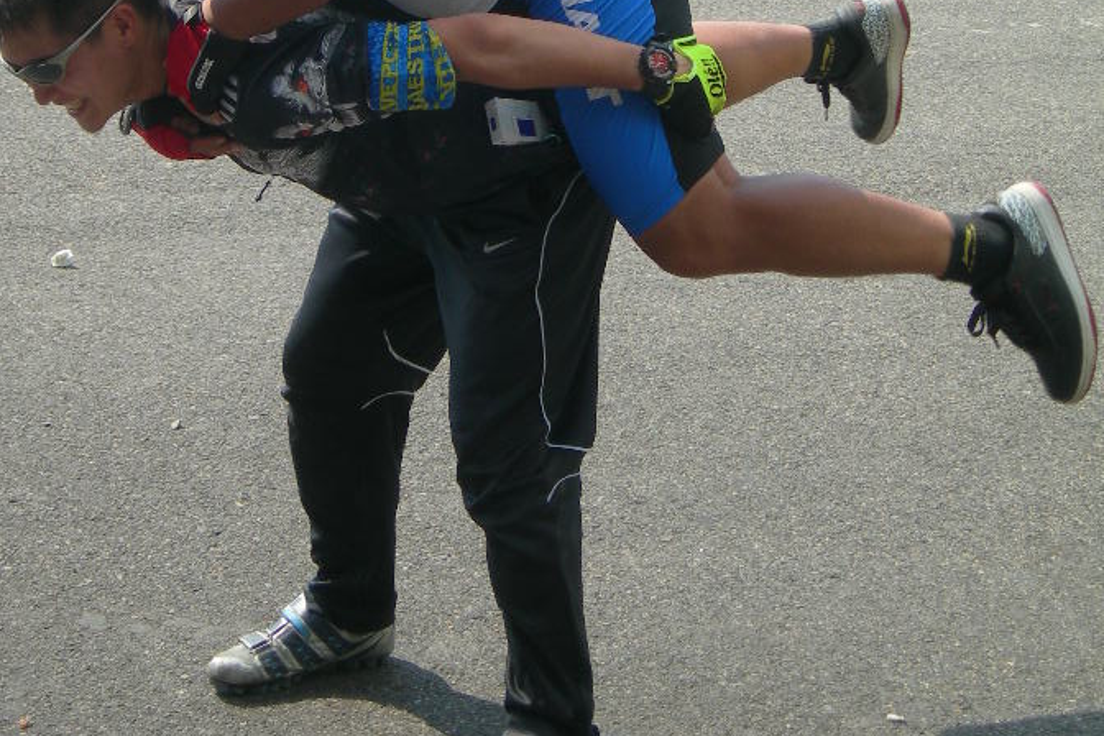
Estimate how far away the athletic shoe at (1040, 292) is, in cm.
438.0
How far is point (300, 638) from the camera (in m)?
4.39
